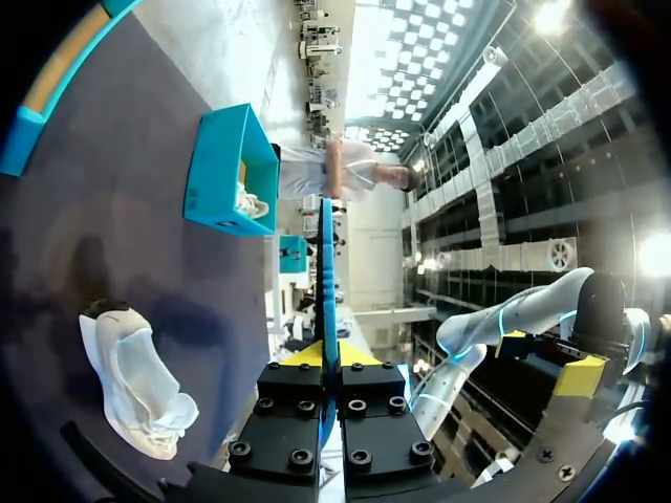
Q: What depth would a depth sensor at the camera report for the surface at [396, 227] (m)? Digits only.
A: 7.37
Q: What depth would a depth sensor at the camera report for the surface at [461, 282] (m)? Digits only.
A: 5.29
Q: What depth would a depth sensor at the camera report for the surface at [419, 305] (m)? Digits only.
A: 7.11
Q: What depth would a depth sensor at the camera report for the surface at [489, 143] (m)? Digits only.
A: 3.58
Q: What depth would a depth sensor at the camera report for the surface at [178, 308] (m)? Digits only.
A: 0.39
